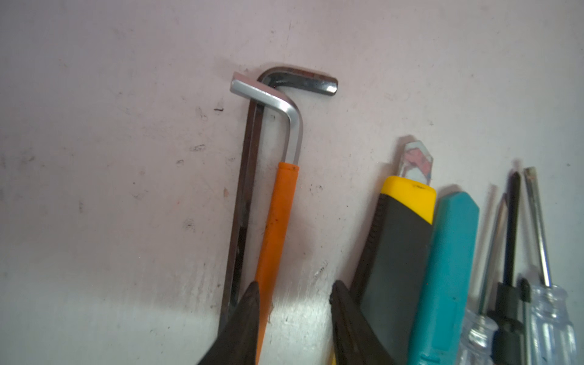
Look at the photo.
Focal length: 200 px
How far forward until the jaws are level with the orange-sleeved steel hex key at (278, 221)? 2.4 centimeters
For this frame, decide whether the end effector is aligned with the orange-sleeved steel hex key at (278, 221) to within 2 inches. Yes
